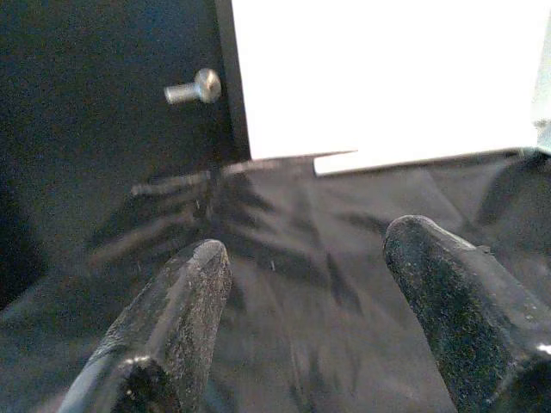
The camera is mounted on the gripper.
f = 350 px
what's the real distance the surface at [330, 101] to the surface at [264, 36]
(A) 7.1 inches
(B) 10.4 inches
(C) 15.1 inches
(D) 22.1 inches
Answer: (A)
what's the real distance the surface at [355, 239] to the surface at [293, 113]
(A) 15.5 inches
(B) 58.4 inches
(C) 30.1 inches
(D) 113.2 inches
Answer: (A)
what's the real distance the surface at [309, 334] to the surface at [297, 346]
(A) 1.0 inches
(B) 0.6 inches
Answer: (B)
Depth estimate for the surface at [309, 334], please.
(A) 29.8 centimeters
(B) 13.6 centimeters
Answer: (A)
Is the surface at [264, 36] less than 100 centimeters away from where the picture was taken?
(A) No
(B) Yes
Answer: (B)
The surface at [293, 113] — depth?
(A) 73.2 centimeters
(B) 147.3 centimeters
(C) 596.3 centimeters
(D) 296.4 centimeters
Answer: (A)
